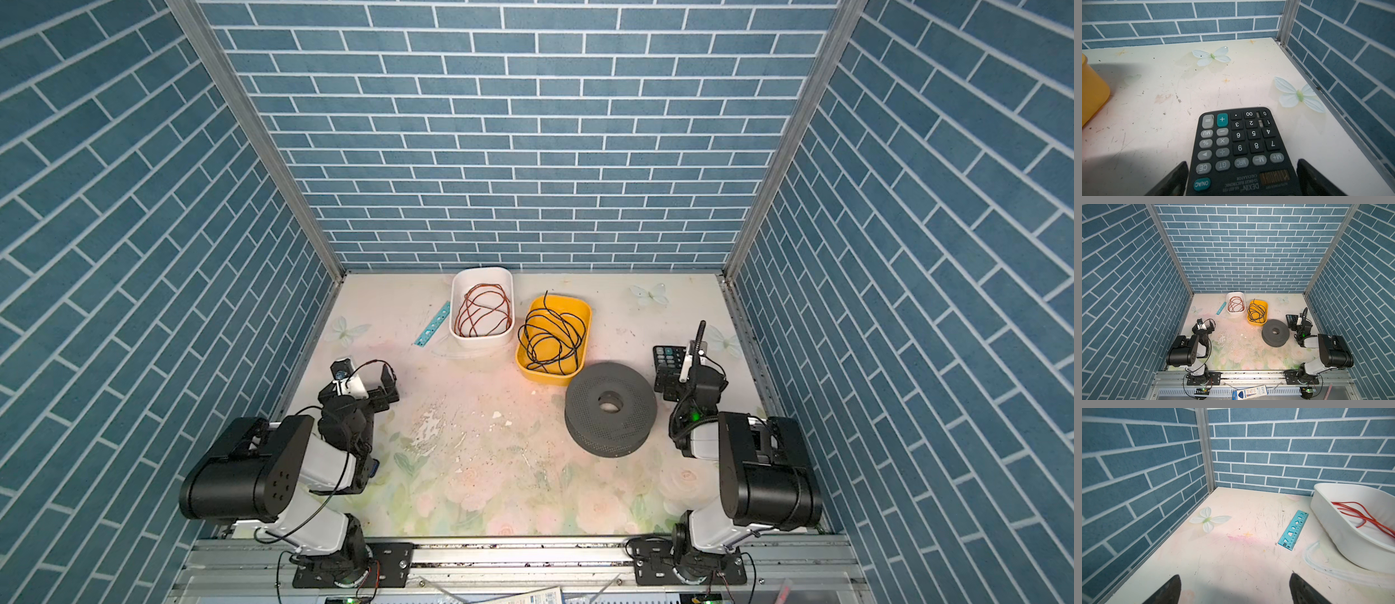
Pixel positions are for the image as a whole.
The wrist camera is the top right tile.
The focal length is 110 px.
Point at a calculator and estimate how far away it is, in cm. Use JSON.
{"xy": [1239, 144], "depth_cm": 14.3}
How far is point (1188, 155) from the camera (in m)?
0.155
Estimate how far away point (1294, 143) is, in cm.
16.9
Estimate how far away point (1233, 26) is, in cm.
37.7
